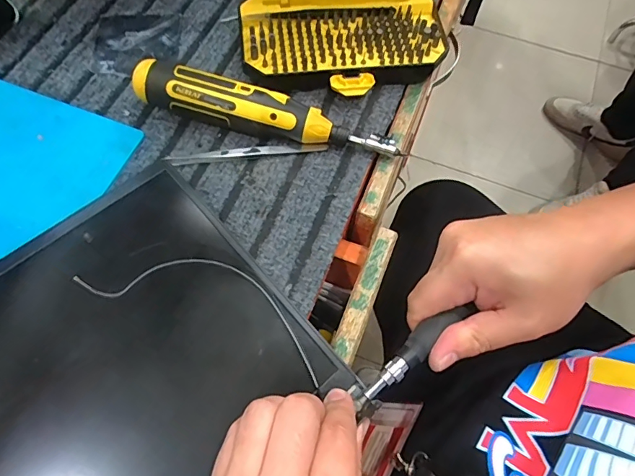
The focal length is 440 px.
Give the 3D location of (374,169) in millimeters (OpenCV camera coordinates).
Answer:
(48, -57, 371)

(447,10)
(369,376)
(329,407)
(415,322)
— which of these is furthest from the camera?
(369,376)

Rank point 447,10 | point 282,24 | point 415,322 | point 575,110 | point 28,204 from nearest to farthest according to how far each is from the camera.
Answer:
point 415,322 → point 28,204 → point 282,24 → point 447,10 → point 575,110

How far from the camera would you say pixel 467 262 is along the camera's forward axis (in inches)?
10.94

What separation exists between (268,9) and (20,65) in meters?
0.232

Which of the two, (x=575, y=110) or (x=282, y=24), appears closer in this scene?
(x=282, y=24)

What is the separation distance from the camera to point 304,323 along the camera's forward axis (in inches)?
12.02

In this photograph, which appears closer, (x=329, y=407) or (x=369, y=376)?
(x=329, y=407)

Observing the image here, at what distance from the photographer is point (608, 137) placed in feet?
4.230

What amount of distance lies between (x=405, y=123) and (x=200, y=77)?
0.177 m

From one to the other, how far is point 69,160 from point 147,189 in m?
0.085

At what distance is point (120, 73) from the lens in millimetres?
402

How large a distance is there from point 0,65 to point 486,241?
17.47 inches

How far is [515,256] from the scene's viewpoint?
271mm

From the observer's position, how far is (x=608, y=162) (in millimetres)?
1335

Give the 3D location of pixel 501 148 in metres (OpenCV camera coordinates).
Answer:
(0.559, -0.273, 1.342)

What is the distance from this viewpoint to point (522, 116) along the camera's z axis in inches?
55.62

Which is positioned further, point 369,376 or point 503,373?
point 369,376

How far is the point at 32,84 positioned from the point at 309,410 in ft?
1.224

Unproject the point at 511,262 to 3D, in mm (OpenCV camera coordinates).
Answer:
(119, 15, 271)

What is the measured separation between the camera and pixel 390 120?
392 mm

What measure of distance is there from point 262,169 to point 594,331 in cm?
41.9

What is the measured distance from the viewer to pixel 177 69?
352 millimetres
